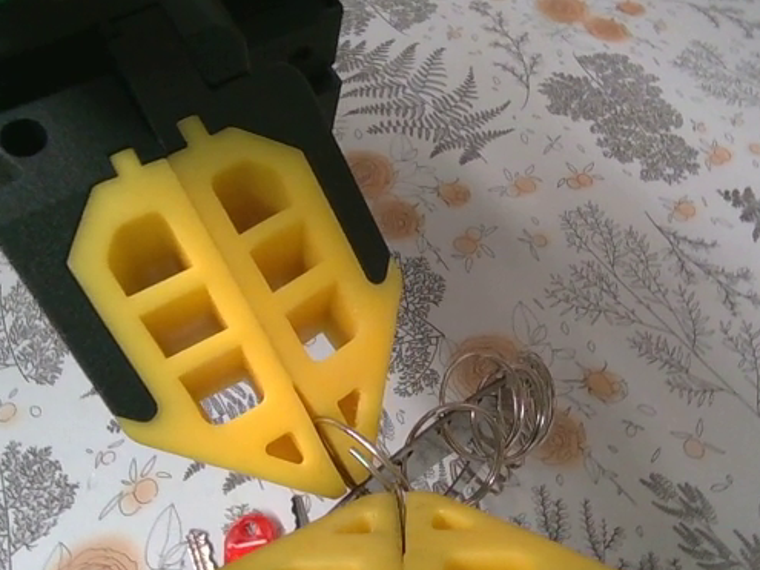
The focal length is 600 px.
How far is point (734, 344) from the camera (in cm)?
30.3
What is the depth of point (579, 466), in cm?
26.7
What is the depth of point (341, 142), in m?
0.381
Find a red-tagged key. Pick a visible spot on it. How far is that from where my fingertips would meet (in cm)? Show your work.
Where the fingertips would meet: pixel (402, 523), depth ≈ 9.3 cm
Red-tagged key: pixel (255, 529), depth ≈ 24.9 cm
Forward = object depth - fingertip depth = 24.9 - 9.3 = 15.6 cm
Right of the fingertips ≈ -5.9 cm
Down from the fingertips ≈ 6.2 cm
Straight-line distance = √(forward² + right² + down²) = √(15.6² + (-5.9)² + 6.2²) = 17.8 cm
